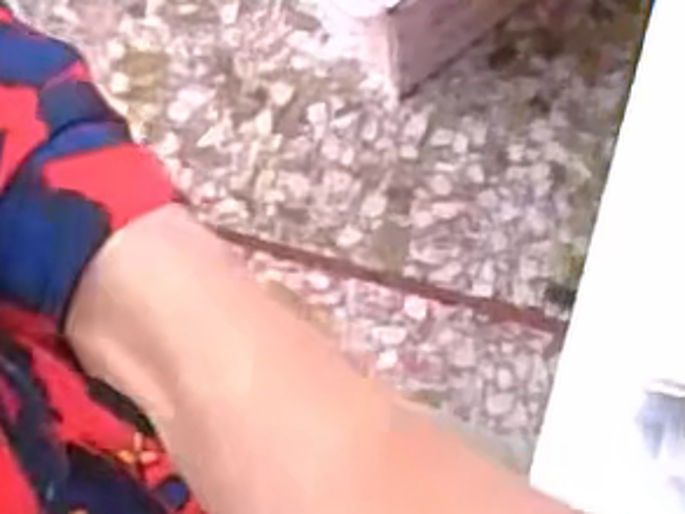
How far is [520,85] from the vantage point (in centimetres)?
117.3

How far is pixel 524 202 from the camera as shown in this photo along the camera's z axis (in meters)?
1.129

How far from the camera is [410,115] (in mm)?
1146

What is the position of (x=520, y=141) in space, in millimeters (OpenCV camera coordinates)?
(154, -100, 1155)

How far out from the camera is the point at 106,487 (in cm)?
41.8

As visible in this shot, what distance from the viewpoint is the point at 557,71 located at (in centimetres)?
117.6

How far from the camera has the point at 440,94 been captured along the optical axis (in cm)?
115.2

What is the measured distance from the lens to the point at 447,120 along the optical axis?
114.5 centimetres

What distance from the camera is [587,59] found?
3.877 ft

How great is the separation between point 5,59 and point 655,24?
0.286 metres

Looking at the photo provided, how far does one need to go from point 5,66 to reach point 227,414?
0.337ft

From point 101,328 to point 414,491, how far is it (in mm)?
77

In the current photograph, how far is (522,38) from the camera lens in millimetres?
1184

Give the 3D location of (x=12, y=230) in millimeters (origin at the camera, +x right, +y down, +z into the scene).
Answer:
(-70, -6, 291)

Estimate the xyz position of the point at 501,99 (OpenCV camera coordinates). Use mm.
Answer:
(139, -138, 1166)
